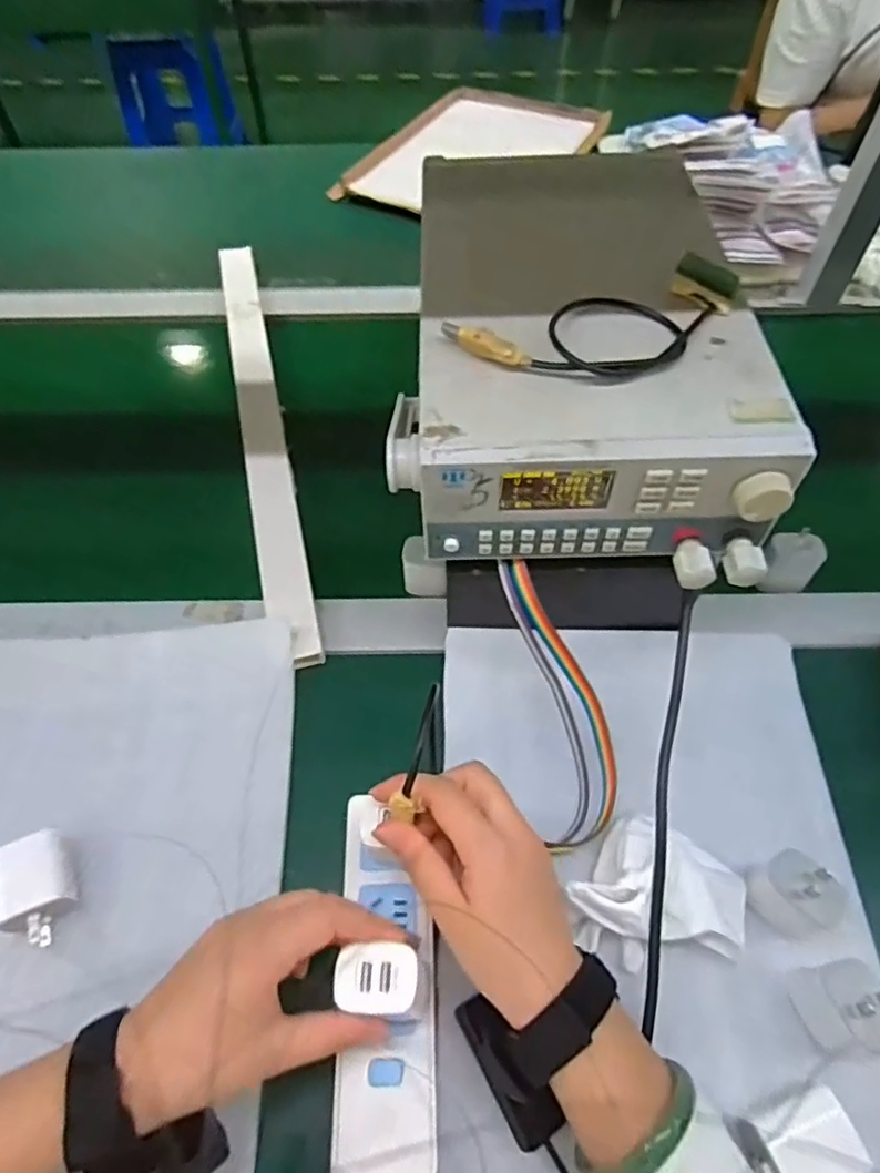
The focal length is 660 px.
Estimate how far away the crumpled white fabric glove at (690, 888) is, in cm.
39.6
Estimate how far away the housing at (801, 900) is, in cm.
39.0
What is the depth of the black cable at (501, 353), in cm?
40.7
